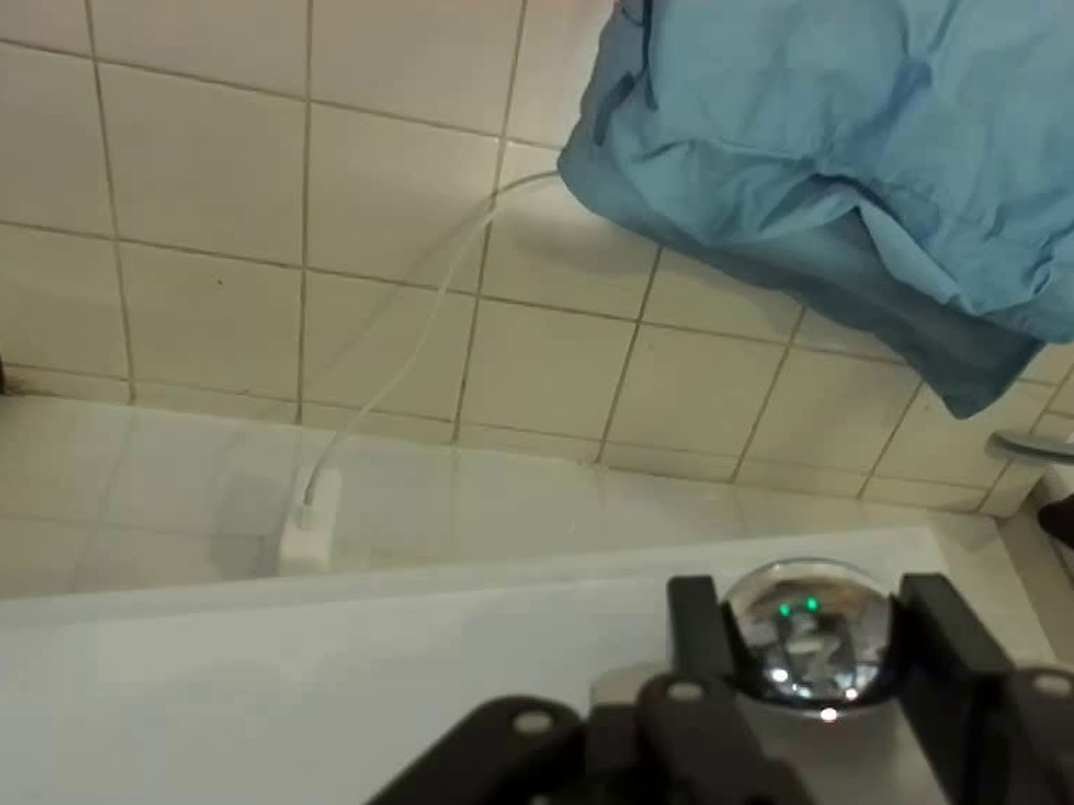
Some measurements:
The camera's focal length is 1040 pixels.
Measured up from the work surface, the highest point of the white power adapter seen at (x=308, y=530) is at 204 millimeters.
